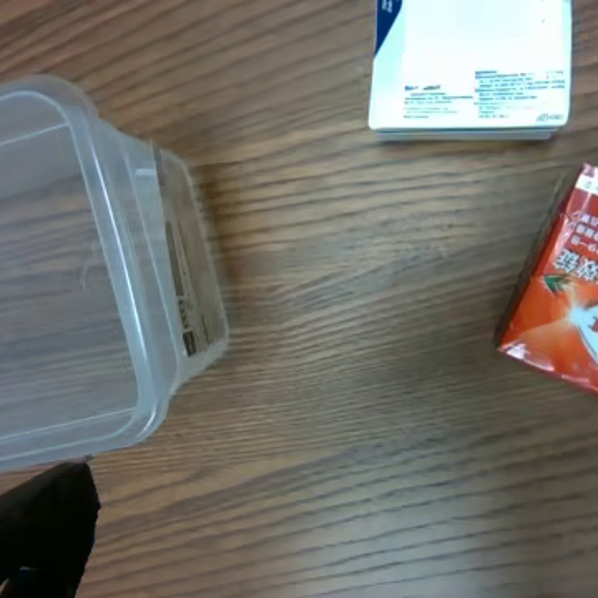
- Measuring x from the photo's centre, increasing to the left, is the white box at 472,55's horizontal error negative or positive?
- negative
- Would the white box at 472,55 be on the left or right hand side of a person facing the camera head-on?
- left
